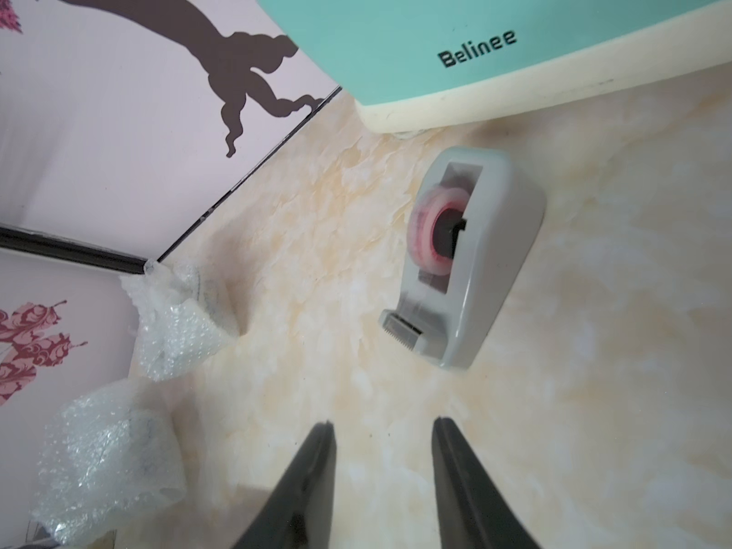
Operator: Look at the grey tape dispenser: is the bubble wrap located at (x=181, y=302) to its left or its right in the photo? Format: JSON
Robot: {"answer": "left"}
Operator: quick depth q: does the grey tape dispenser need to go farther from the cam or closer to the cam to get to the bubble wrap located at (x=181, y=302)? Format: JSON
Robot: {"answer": "farther"}
